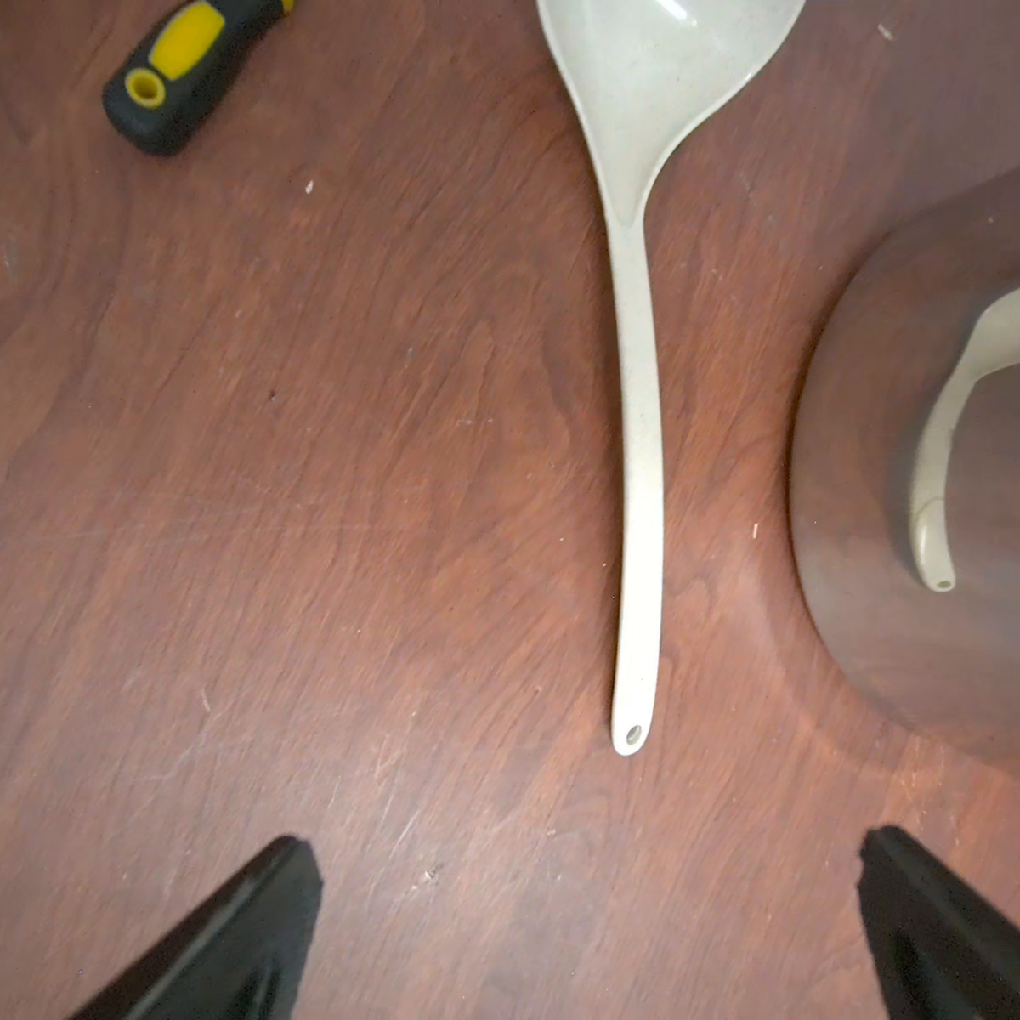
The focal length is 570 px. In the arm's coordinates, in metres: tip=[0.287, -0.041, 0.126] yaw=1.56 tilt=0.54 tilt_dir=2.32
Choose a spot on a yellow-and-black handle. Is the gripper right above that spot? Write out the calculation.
Yellow-and-black handle: at (166, 90)
Where the gripper would land: (459, 642)
Gap right in the image ≈ -0.074 m
Gap up in the image ≈ 0.150 m
Image right, in the arm's axes = (cos(yaw), sin(yaw)) = (cos(1.56), sin(1.56)) = (0.011, 1.000)
Image up, in the arm's axes = (-sin(yaw), cos(yaw)) = (-1.000, 0.011)
Move = gap right * image right + gap up * image up = -0.074 * (0.011, 1.000) + 0.150 * (-1.000, 0.011) = (-0.151, -0.072) m
Goal = tip + move = (0.287, -0.041) + (-0.151, -0.072) = (0.136, -0.113) m
Length of the move = sqrt((-0.151)^2 + (-0.072)^2) = 0.167 m
Lined up (within 0.02 m)? 0.167 >= 0.02, so no
